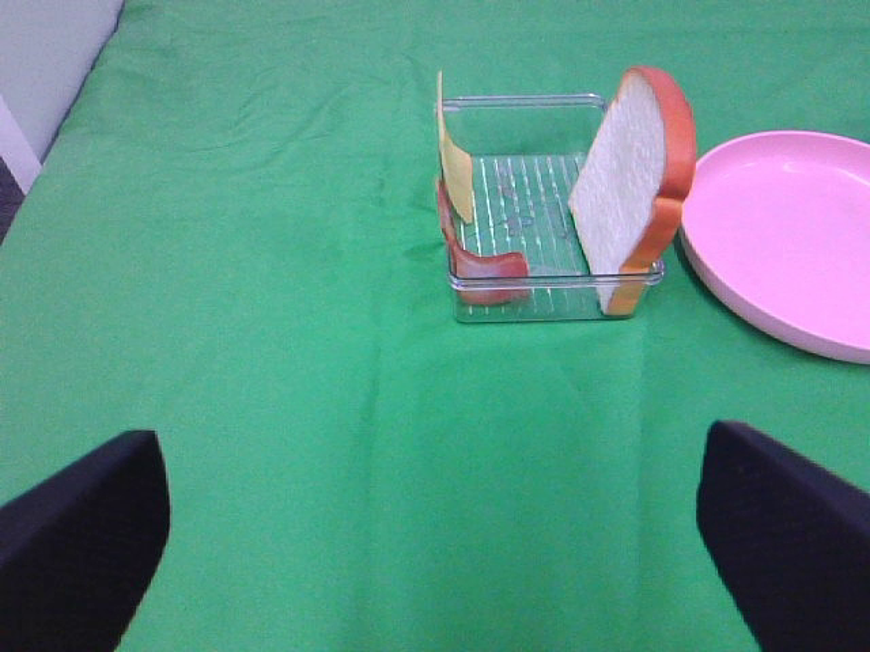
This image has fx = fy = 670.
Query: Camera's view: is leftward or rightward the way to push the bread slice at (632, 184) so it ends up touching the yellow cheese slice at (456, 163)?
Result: Leftward.
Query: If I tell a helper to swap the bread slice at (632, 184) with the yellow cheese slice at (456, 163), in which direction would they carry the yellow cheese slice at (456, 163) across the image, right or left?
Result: Right.
